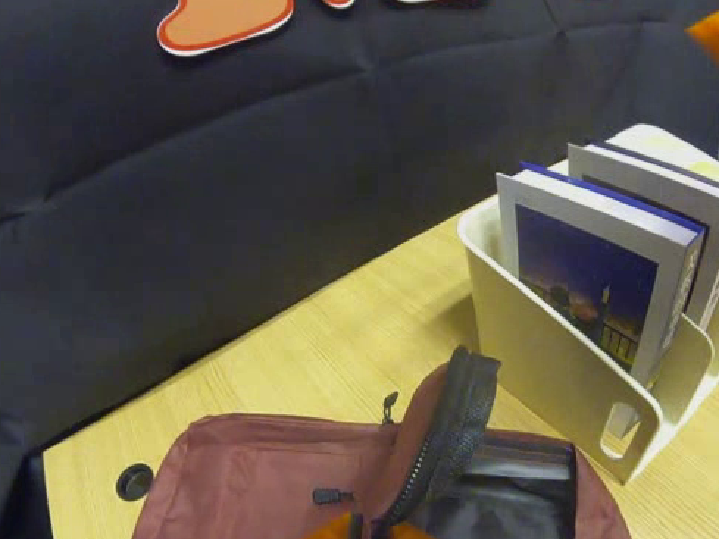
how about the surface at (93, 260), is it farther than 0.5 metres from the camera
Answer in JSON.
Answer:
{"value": false}
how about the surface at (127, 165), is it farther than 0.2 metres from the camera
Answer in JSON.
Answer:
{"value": true}
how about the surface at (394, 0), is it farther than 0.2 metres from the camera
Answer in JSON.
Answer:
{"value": true}
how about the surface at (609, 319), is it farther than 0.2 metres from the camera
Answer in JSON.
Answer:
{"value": true}
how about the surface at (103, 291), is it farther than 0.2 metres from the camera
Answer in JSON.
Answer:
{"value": true}
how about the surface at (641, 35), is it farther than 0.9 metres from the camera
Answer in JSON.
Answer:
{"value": false}
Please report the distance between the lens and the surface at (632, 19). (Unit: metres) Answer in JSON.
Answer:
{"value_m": 0.502}
